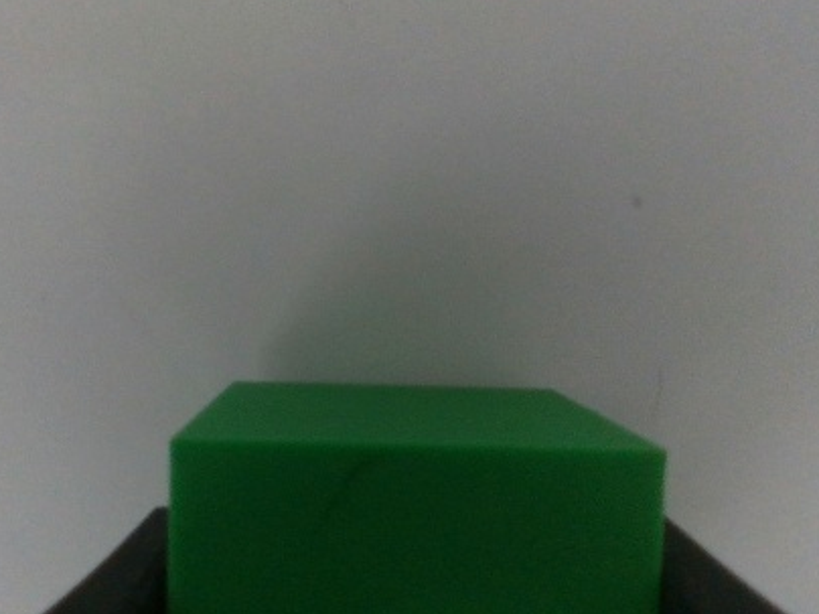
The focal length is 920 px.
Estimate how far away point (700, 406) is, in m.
0.159
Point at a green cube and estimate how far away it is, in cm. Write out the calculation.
Location: (416, 525)
Edge pixels: (169, 544), (659, 550)
Span in the image = √((659 - 169)² + (550 - 544)²) = 490 px
Physical span ≈ 5.4 cm
Distance = focal length × physical span / span in the image = 920 × 5.4 / 490 = 10.1 cm
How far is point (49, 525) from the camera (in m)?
0.159
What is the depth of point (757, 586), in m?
0.161
